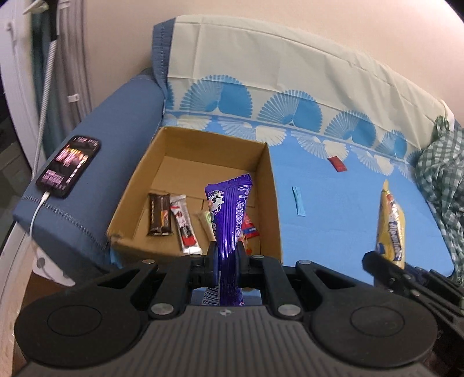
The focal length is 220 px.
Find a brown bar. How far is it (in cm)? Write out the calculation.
Pixel: (159, 214)
Edges: (149, 214), (171, 215)
Size in pixels = √((171 − 149)² + (215 − 214)²) = 22 px
Real size ≈ 4.6 cm
Depth = focal length × real size / size in pixels = 220 × 4.6 / 22 = 46.0 cm
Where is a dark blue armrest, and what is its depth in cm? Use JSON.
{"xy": [96, 180], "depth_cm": 34.5}
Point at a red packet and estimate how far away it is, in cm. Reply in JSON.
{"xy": [337, 164], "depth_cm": 73.2}
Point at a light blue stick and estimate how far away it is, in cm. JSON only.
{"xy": [299, 201], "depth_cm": 58.3}
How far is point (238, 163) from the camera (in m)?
0.579
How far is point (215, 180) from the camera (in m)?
0.551
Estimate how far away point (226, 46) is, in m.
0.618
